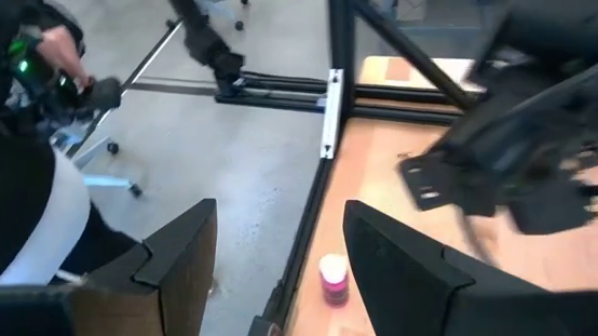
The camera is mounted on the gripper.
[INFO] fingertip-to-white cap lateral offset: right 3 inches
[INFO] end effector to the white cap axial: 9 inches
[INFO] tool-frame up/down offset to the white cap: down 8 inches
